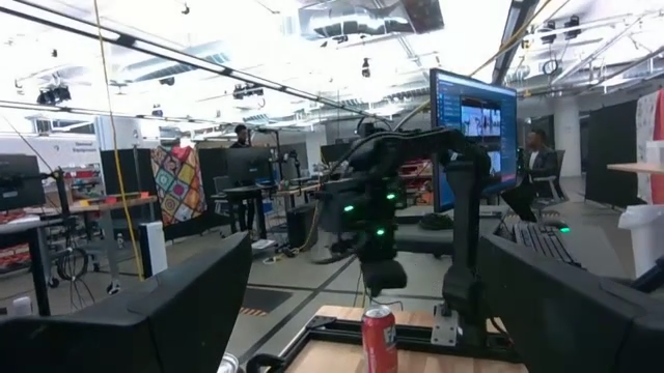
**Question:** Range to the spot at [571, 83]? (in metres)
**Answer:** 5.11

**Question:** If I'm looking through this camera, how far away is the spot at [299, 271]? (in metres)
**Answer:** 3.76

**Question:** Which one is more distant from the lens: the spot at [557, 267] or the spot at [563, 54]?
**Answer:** spot at [563, 54]

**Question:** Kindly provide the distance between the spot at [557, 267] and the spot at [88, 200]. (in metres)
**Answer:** 4.47

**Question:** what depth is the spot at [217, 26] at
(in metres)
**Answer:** 3.89

